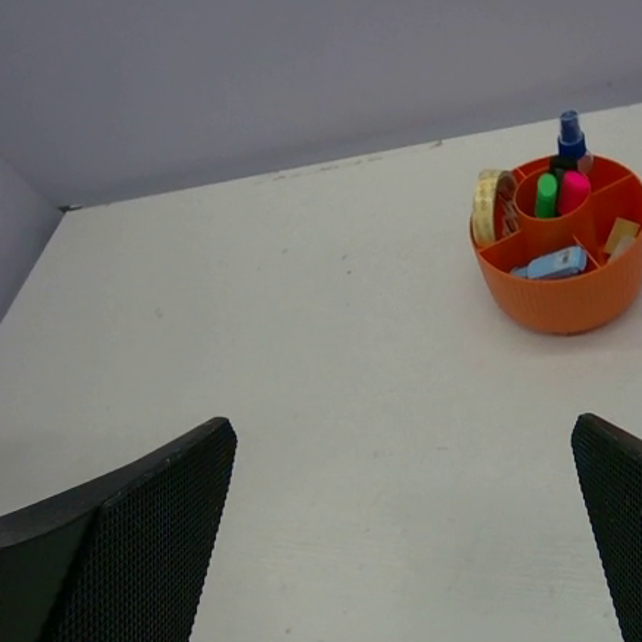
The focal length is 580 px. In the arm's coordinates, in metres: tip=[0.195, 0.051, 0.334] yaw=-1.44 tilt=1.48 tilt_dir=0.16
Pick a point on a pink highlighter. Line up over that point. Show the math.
Pink highlighter: pixel (575, 187)
Spot straight below the gripper: (561, 616)
Offset right in the image: about 0.068 m
Offset up in the image: about 0.287 m
Image right, in the arm's axes = (cos(yaw), sin(yaw)) = (cos(-1.44), sin(-1.44)) = (0.130, -0.991)
Image up, in the arm's axes = (-sin(yaw), cos(yaw)) = (0.991, 0.130)
Move = offset right * image right + offset up * image up = 0.068 * (0.130, -0.991) + 0.287 * (0.991, 0.130) = (0.293, -0.030) m
Goal = tip + move = (0.195, 0.051) + (0.293, -0.030) = (0.488, 0.021) m
Length of the move = sqrt(0.293^2 + (-0.030)^2) = 0.295 m
Lined up before the move (within 0.02 m)? 0.295 >= 0.02, so no
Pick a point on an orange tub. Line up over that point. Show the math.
Orange tub: pixel (578, 304)
Spot straight below the gripper: (561, 616)
Offset right in the image: about 0.053 m
Offset up in the image: about 0.224 m
Image right, in the arm's axes = (cos(yaw), sin(yaw)) = (cos(-1.44), sin(-1.44)) = (0.130, -0.991)
Image up, in the arm's axes = (-sin(yaw), cos(yaw)) = (0.991, 0.130)
Move = offset right * image right + offset up * image up = 0.053 * (0.130, -0.991) + 0.224 * (0.991, 0.130) = (0.229, -0.023) m
Goal = tip + move = (0.195, 0.051) + (0.229, -0.023) = (0.424, 0.028) m
Length of the move = sqrt(0.229^2 + (-0.023)^2) = 0.230 m
Lined up before the move (within 0.02 m)? 0.230 >= 0.02, so no
